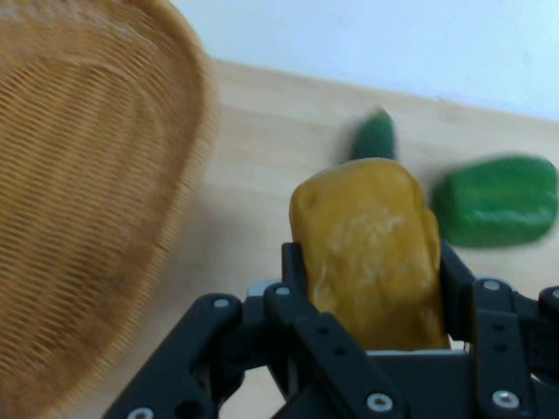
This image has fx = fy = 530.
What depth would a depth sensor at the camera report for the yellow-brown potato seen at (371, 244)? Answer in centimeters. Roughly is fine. 17cm
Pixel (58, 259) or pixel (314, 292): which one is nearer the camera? pixel (314, 292)
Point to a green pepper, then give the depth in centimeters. (498, 200), 39cm
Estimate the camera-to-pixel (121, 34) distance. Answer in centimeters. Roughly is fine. 42cm
